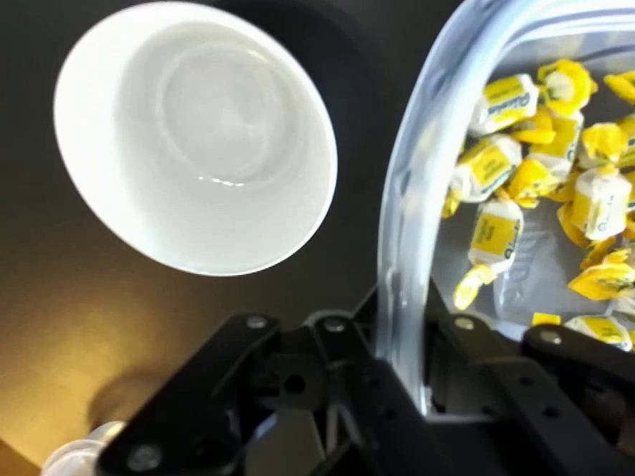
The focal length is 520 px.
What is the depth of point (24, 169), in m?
0.41
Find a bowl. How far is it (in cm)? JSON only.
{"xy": [232, 235], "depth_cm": 35.1}
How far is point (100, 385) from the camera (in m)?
0.55
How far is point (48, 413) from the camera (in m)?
0.59
